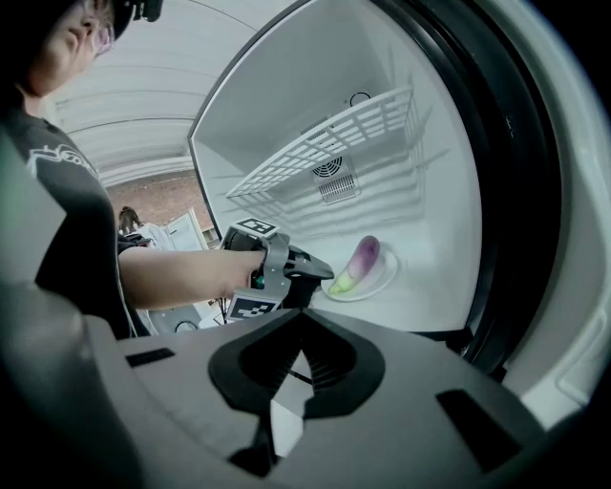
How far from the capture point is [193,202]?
2.304 m

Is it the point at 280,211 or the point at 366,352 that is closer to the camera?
the point at 366,352

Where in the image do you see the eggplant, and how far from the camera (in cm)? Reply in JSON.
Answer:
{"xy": [362, 261], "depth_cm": 24.8}

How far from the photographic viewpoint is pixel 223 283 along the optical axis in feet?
0.538

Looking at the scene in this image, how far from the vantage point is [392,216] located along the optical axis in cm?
28.8

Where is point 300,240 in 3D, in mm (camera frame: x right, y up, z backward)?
(-16, 1, -448)

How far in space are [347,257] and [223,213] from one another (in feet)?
1.041

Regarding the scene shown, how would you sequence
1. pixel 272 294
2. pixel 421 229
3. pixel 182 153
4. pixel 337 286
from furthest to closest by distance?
pixel 182 153 → pixel 421 229 → pixel 337 286 → pixel 272 294

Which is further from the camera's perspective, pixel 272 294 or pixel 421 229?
pixel 421 229

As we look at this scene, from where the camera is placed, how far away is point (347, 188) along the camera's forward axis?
31.9 cm

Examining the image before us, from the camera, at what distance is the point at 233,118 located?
22.7cm

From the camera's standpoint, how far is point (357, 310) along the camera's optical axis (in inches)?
7.71

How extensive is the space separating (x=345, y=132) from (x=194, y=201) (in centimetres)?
311.7

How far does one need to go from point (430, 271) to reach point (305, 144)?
280 millimetres

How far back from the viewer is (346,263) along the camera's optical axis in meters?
0.359

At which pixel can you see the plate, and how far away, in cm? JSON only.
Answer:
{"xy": [379, 284], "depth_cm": 23.0}

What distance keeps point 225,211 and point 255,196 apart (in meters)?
0.094

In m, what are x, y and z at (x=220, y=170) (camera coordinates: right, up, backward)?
(-0.196, 0.161, -0.285)

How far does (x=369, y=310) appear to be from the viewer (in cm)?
18.6
